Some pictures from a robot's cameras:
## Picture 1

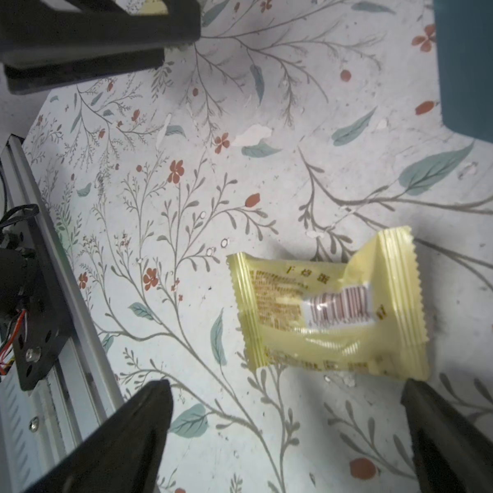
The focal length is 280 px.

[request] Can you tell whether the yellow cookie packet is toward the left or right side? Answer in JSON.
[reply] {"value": "right"}
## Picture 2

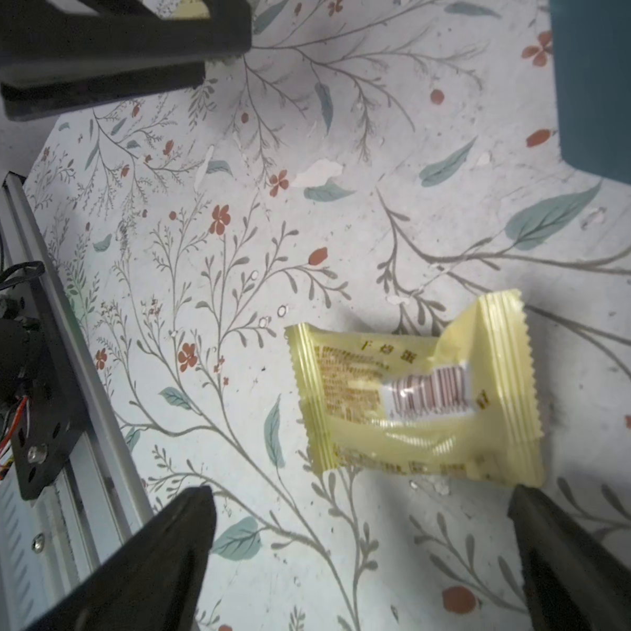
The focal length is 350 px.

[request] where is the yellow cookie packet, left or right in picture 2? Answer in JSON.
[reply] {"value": "right"}
